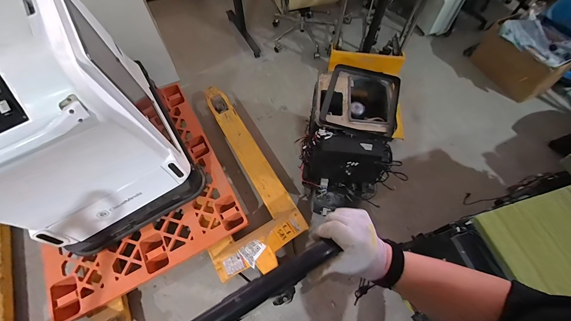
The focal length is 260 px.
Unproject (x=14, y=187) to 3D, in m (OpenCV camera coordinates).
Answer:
(-0.955, 0.094, 0.899)

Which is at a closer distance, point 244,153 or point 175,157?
point 175,157

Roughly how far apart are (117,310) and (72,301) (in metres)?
0.211

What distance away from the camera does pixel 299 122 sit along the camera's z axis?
1858 millimetres

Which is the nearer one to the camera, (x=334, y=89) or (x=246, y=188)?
(x=334, y=89)

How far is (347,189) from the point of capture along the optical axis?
1.485m

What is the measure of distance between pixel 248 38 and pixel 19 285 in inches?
84.61

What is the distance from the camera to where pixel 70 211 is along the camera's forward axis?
42.67 inches

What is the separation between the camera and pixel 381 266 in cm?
37.9

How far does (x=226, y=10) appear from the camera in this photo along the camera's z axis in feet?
7.711

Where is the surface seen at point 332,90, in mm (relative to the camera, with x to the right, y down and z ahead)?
(230, -343, 1253)

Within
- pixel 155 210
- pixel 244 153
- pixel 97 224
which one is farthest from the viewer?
pixel 244 153

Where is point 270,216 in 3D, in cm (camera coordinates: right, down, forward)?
(-9.0, 33.1, 151.2)

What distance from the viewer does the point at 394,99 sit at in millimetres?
1184

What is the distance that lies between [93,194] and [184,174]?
375mm

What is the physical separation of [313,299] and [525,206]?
0.993m

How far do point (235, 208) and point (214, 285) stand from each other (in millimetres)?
425

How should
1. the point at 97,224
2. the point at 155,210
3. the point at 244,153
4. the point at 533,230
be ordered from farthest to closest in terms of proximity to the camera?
the point at 244,153, the point at 155,210, the point at 97,224, the point at 533,230

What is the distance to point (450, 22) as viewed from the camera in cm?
184.2

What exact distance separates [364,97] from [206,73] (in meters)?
1.331

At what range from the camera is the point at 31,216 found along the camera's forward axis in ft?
3.241

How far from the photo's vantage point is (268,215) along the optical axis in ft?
5.005

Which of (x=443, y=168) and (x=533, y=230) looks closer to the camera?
(x=533, y=230)
